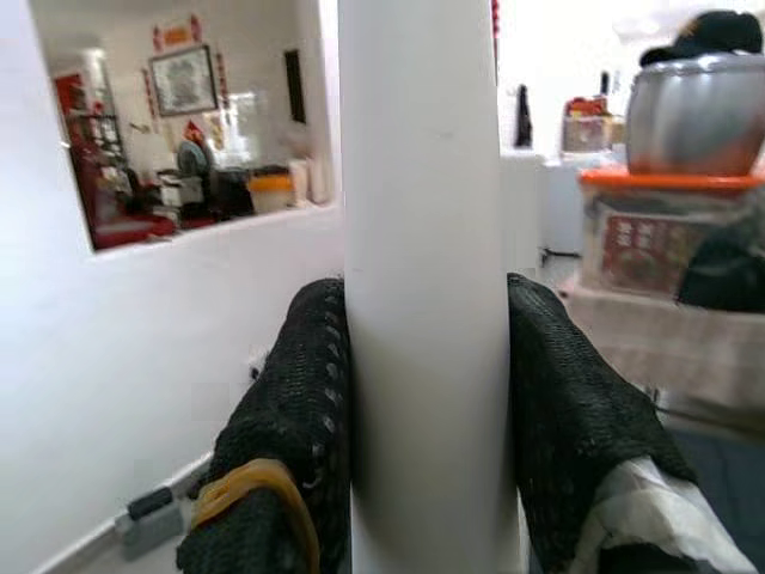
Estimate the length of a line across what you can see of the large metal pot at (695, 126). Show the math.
True span ≈ 21.3 cm
Opposite edges: (695, 59), (695, 173)
Apparent span = 173 - 59 = 114 px
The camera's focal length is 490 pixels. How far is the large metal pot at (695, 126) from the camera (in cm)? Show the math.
Depth = focal length * true span / apparent span = 490 * 21.3 / 114 = 91.6 cm
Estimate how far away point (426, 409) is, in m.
0.074
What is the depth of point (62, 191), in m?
0.969
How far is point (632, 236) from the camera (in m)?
1.008
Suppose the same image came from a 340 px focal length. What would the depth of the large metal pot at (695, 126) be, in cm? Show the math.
Depth = focal length * true span / apparent span = 340 * 21.3 / 114 = 63.5 cm
